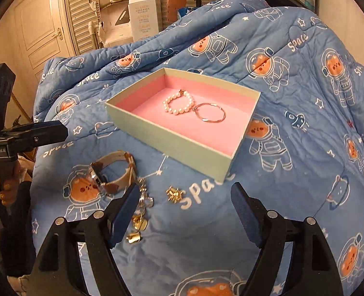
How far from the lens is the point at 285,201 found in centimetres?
14.0

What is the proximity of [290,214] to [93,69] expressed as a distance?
1.667 feet

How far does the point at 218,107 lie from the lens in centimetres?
25.4

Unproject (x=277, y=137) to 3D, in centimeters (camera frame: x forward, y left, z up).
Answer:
(20.1, -15.1, 1.6)

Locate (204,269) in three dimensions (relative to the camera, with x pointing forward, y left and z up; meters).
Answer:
(0.107, -0.021, -0.118)

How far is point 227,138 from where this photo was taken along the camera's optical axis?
20.9cm

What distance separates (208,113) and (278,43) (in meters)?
0.232

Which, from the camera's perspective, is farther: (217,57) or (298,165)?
(217,57)

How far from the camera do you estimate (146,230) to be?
135 mm

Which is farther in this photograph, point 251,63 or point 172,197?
point 251,63

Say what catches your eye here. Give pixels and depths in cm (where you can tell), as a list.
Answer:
- watch (112, 173): 17.8 cm
- pearl bracelet (177, 103)
- quilt (294, 109): 23.9 cm
- thin rose-gold bangle (210, 113)
- door (40, 37)

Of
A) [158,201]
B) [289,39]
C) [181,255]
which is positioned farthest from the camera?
[289,39]

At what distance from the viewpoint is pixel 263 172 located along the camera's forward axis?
0.167 metres

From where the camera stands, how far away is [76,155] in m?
0.195

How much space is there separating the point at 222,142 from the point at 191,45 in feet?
0.977

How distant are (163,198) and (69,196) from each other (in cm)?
13.3

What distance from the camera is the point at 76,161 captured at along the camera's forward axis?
18.7 cm

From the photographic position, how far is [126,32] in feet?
2.985
